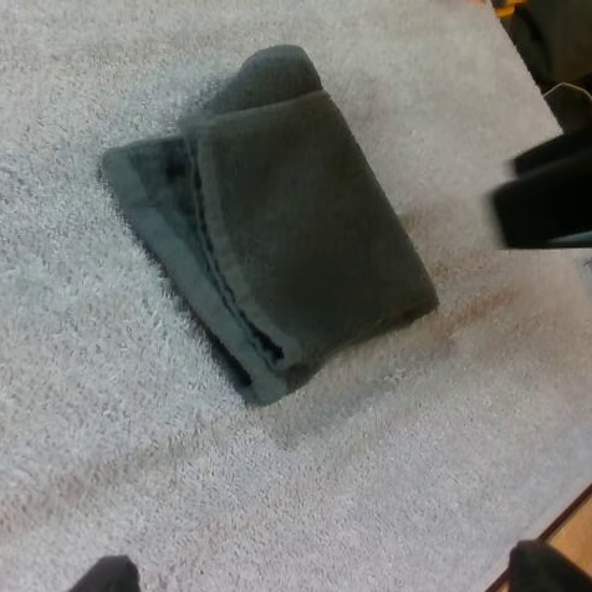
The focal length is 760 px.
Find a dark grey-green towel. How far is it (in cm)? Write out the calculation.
Pixel: (263, 210)
Opposite edges: (201, 110), (339, 348)
Span in the image = √((339 - 201)² + (348 - 110)²) = 275 px
Physical span ≈ 14.0 cm
Distance from the camera = focal length · physical span / span in the image = 760 · 14.0 / 275 = 38.7 cm
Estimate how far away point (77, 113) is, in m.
0.35
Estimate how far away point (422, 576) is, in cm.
36.7
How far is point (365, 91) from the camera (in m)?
0.49
